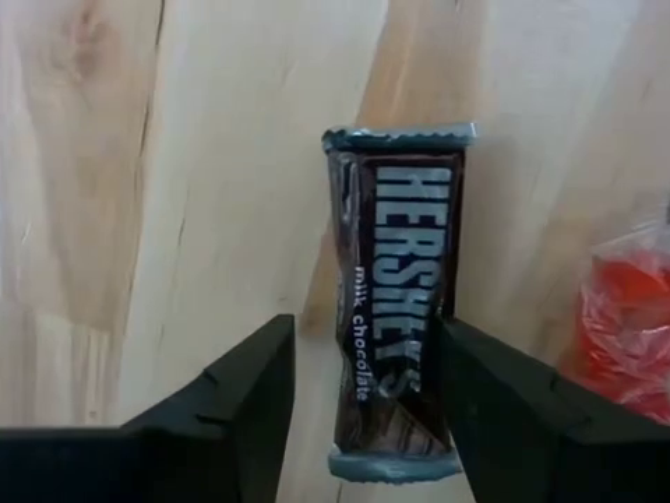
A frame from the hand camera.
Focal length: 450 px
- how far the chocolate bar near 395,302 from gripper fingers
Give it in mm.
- 18mm
